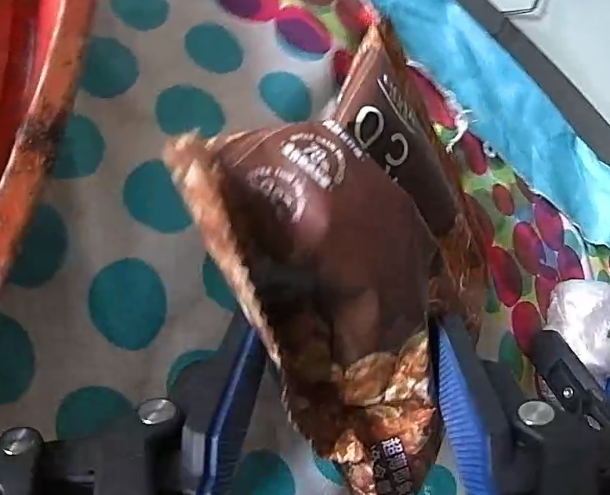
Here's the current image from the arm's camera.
Query: What's the depth to point <82, 225> in millimeters? Roughly is fine. Number only.
Result: 129
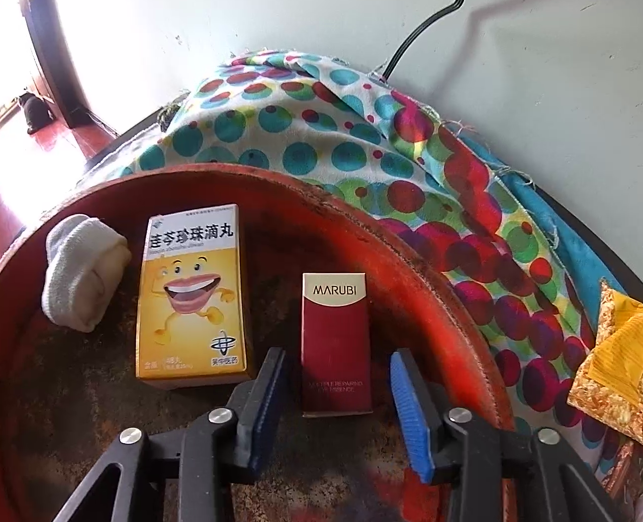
Query: What's the depth to point <121, 253> in millimeters? Roughly is fine. Number only.
Result: 147
